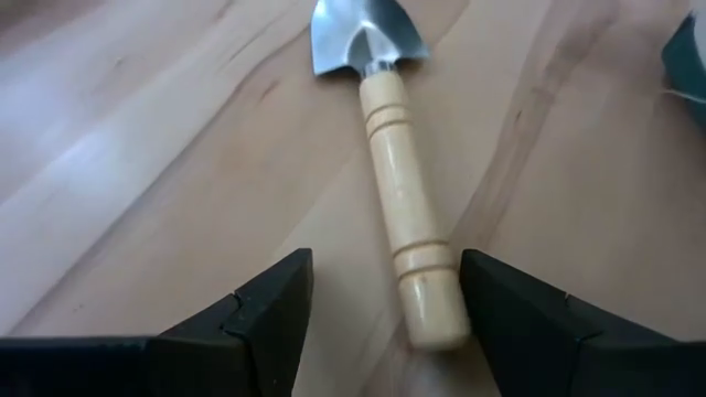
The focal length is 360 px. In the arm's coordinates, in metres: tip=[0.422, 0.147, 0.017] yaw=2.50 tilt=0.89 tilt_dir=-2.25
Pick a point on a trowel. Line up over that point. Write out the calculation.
Trowel: at (397, 188)
Where the gripper would land: (388, 267)
Error right in the picture ≈ 0.004 m
Error up in the picture ≈ 0.025 m
Picture right, in the arm's axes = (cos(yaw), sin(yaw)) = (cos(2.50), sin(2.50)) = (-0.801, 0.598)
Picture up, in the arm's axes = (-sin(yaw), cos(yaw)) = (-0.598, -0.801)
Move = error right × picture right + error up × picture up = 0.004 × (-0.801, 0.598) + 0.025 × (-0.598, -0.801) = (-0.018, -0.018) m
Goal = tip + move = (0.422, 0.147) + (-0.018, -0.018) = (0.404, 0.129) m
Length of the move = √((-0.018)² + (-0.018)²) = 0.025 m
Lined up before moving (within 0.02 m)? 0.025 ≥ 0.02, so no
